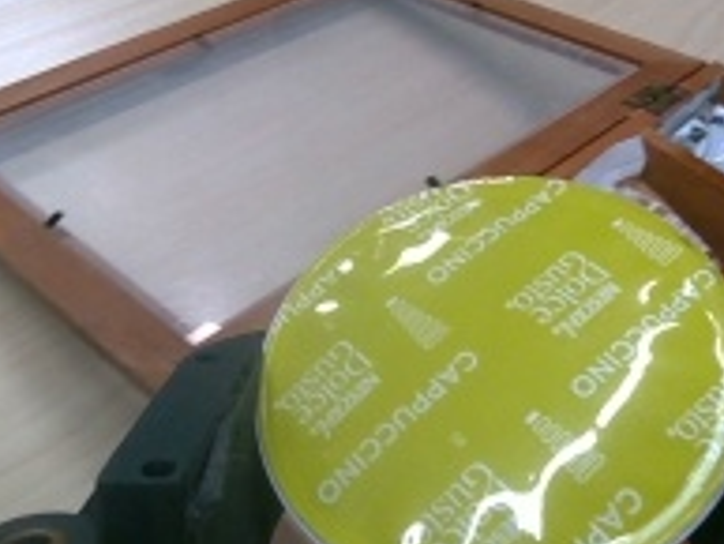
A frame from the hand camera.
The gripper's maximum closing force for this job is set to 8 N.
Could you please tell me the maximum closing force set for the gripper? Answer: The maximum closing force is set to 8 N.
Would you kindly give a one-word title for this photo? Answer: Cappuccino
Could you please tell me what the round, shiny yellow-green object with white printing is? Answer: It is a Nescafé Dolce Gusto cappuccino coffee capsule.
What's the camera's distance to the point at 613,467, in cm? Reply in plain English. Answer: Somewhere near 7.9 cm.
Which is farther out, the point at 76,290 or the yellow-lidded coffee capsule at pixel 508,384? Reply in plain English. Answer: I think the point at 76,290.
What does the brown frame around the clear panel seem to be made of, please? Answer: Reddish-brown wood
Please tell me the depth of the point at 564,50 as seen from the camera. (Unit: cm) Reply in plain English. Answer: Looks like 35.6 cm.
